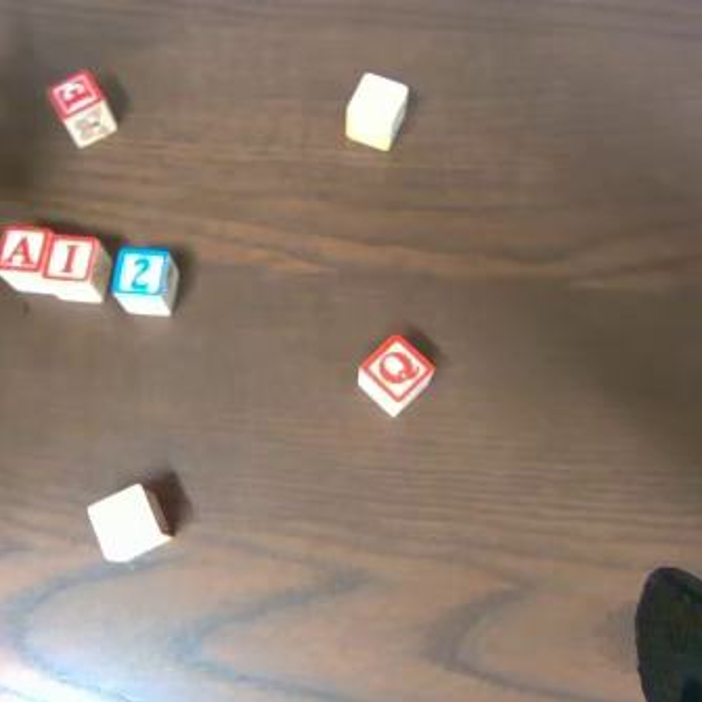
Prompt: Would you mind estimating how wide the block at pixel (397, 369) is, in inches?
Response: 1.4 in

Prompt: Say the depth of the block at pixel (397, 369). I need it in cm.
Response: 37.2 cm

